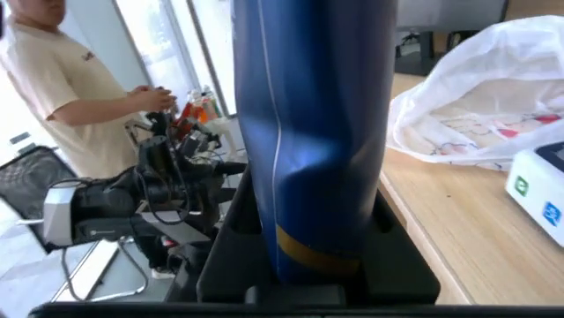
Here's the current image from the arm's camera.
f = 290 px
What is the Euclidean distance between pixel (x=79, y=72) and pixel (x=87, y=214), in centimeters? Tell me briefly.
The distance is about 68.5cm.
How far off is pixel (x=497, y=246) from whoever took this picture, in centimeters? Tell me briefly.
Depth: 28.6cm.
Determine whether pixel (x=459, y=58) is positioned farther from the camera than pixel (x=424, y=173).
yes
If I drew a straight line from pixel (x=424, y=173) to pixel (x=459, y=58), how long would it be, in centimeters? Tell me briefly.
Around 27.8cm, point to point.
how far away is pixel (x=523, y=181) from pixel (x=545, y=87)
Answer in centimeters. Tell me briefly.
Somewhere around 33.2cm.
